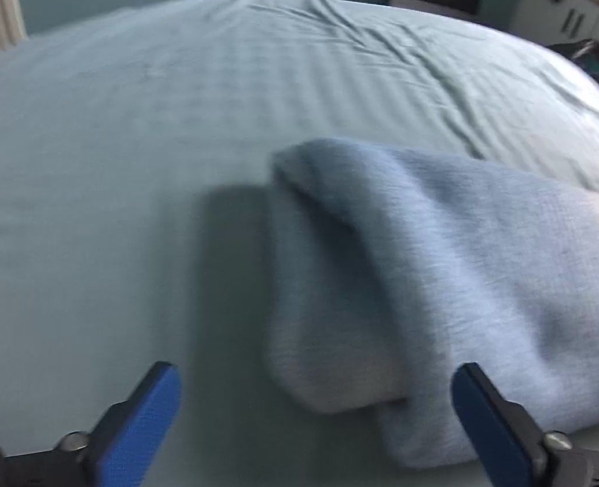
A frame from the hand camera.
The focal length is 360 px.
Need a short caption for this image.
Blue cloth on a bed, gripper view
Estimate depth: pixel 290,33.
0.499 metres
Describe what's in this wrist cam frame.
A light blue cloth lies on a bed with a pale green-blue sheet, with two blue-padded gripper fingers at the bottom of the view.
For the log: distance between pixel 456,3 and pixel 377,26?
1.126 metres
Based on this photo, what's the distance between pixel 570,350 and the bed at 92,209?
0.381 metres
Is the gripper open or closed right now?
The gripper is open, with its fingers spread apart.
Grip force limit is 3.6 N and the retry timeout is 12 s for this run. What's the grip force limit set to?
The grip force limit is 3.6 N.
